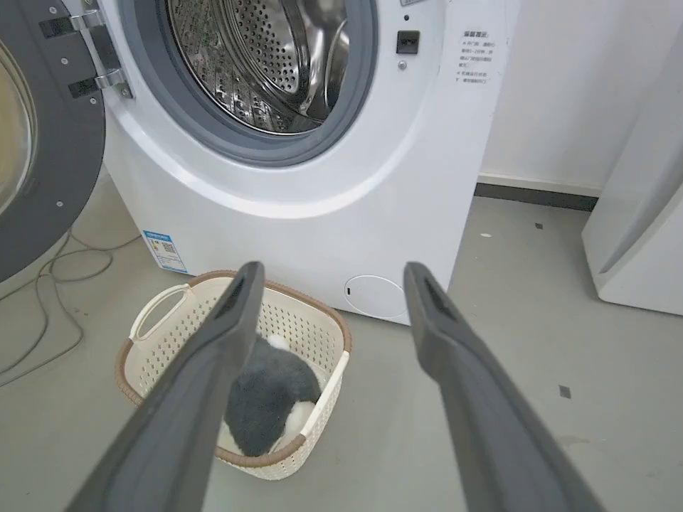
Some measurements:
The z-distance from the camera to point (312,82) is 782 mm.
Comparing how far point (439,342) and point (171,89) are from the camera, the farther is point (171,89).
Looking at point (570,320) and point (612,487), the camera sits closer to point (612,487).
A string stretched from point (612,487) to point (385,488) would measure 308 mm.
